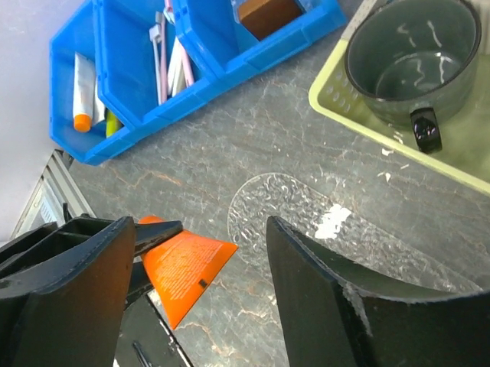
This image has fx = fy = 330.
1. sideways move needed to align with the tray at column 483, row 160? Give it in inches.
right: 9.5 in
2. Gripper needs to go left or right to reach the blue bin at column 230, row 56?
right
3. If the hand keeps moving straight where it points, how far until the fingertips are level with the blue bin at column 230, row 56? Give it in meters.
0.320 m
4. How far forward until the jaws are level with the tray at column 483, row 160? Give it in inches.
4.4 in
